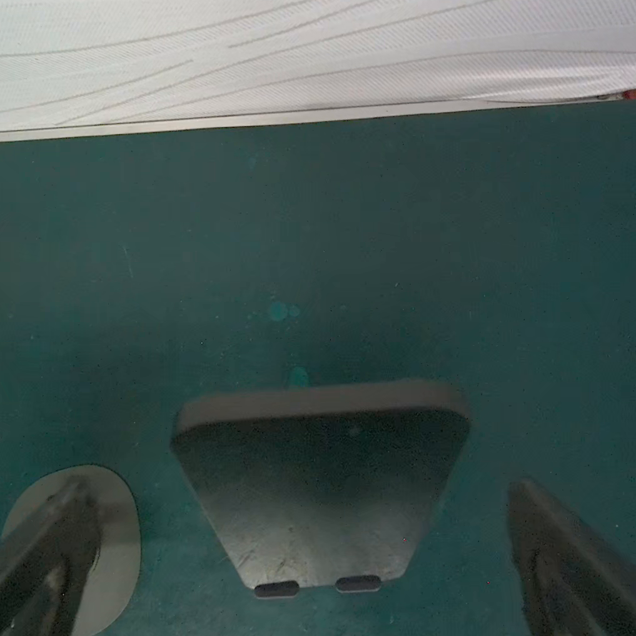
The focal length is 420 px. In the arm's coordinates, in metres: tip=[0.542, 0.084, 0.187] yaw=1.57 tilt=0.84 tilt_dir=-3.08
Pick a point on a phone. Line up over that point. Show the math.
Phone: at (319, 472)
Spot straight below the gripper: (299, 494)
Error right in the picture ≈ 0.005 m
Error up in the picture ≈ 0.005 m
Picture right, in the arm's axes = (cos(yaw), sin(yaw)) = (cos(1.57), sin(1.57)) = (0.001, 1.000)
Picture up, in the arm's axes = (-sin(yaw), cos(yaw)) = (-1.000, 0.001)
Move = error right · picture right + error up · picture up = 0.005 · (0.001, 1.000) + 0.005 · (-1.000, 0.001) = (-0.005, 0.005) m
New position = tip + move = (0.542, 0.084) + (-0.005, 0.005) = (0.537, 0.089) m
Length of the move = √((-0.005)² + 0.005²) = 0.007 m
Lined up already (within 0.02 m)? 0.007 < 0.02, so yes
